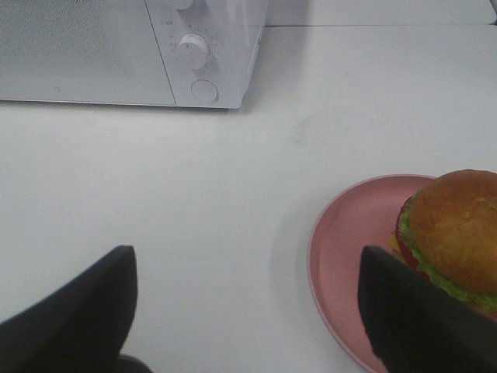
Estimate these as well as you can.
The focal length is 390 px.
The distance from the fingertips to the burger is 22.9 cm.
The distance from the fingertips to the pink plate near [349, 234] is 29.7 cm.
